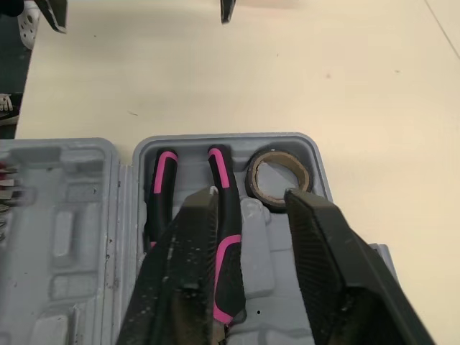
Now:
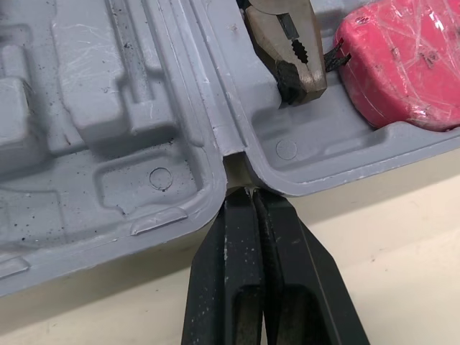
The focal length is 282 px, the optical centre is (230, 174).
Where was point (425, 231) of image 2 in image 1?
out of view
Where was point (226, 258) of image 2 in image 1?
on the gripper
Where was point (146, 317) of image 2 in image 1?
out of view
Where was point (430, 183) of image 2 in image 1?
out of view
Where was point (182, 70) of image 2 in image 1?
out of view
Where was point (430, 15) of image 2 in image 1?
out of view
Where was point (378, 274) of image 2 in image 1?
out of view
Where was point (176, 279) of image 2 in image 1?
out of view
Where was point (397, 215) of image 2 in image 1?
out of view
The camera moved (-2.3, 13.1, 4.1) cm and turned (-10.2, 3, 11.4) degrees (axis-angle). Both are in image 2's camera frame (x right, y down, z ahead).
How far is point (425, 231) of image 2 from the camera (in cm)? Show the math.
Match in image 1: out of view, so can't triangulate
Depth ≈ 10.7 cm
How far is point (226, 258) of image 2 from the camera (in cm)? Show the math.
Match in image 1: it moves with the camera, so can't triangulate
Depth ≈ 6.3 cm
